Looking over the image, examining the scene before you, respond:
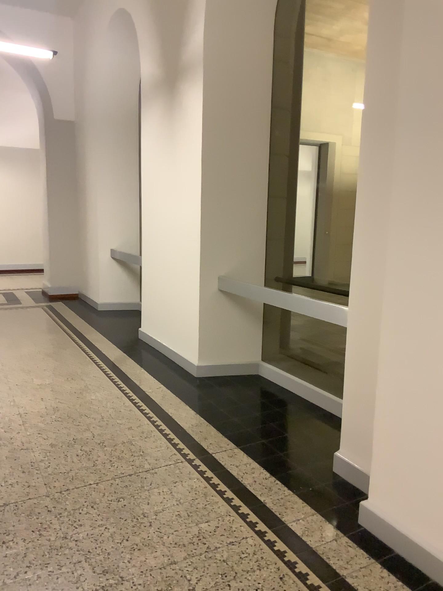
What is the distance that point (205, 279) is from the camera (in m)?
4.51

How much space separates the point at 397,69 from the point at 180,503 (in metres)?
2.41

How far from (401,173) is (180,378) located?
2960 mm

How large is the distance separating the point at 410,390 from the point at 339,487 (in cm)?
92

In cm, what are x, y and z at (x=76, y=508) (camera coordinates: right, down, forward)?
(-74, 113, 252)

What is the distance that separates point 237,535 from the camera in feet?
7.65

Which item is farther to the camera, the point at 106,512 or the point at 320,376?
the point at 320,376

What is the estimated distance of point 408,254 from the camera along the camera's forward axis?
2.11 metres

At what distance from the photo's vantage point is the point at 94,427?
3471 mm

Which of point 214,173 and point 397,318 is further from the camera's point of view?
point 214,173

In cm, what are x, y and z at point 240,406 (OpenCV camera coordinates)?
(16, 94, 392)

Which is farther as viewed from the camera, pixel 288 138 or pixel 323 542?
pixel 288 138

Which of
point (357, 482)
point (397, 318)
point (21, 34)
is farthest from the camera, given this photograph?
point (21, 34)

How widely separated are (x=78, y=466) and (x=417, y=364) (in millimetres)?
2025

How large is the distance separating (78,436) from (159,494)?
914mm

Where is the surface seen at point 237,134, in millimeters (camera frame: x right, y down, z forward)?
(152, -1383, 4367)

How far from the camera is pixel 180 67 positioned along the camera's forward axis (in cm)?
454

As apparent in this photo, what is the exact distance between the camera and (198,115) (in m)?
4.34

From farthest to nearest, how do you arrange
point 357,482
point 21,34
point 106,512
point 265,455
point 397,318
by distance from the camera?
1. point 21,34
2. point 265,455
3. point 357,482
4. point 106,512
5. point 397,318

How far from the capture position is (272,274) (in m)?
4.75

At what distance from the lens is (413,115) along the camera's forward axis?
6.76ft

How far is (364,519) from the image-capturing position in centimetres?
239

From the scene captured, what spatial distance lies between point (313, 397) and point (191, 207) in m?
2.00
